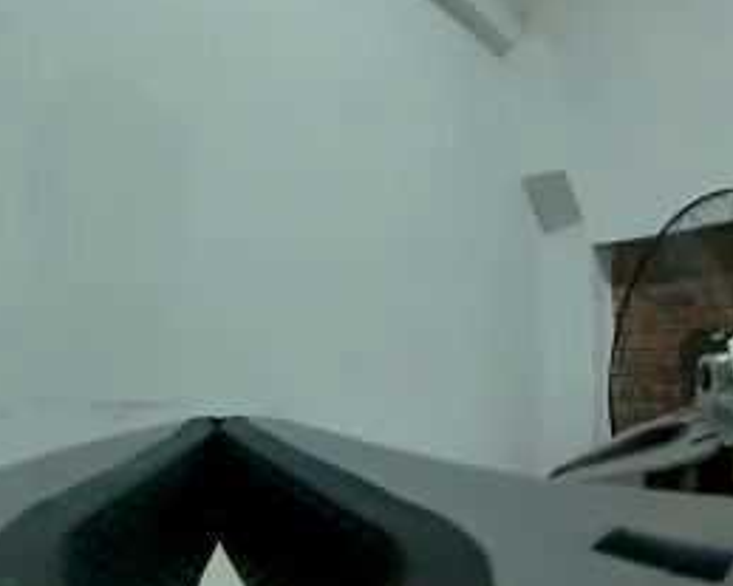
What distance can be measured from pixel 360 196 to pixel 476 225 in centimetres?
47.6

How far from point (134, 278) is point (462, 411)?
0.848 m

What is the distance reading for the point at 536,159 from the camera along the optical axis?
148.3 centimetres

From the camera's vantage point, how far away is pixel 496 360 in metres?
1.235

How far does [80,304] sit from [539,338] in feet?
4.604

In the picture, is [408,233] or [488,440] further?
[488,440]

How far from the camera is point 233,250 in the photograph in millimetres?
596

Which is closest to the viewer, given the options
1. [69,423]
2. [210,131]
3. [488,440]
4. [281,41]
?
[69,423]

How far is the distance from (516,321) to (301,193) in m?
0.887

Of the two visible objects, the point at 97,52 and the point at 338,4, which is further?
the point at 338,4

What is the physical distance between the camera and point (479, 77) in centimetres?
133.8

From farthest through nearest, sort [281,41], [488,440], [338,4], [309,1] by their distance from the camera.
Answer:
[488,440], [338,4], [309,1], [281,41]

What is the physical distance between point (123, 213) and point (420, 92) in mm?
830

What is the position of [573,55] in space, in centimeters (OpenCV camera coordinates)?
(84.8, -85.2, 153.4)

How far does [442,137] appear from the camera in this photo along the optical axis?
1.094 meters

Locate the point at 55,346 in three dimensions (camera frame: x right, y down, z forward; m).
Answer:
(-0.342, 0.076, 0.402)

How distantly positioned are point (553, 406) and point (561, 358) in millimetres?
160

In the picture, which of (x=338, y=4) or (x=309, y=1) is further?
(x=338, y=4)

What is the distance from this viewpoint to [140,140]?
482mm

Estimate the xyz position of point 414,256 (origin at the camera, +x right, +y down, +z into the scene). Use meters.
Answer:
(0.103, -0.076, 0.946)

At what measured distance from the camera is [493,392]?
1.219 metres

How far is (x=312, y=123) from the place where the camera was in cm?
73.6

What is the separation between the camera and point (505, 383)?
1275 mm
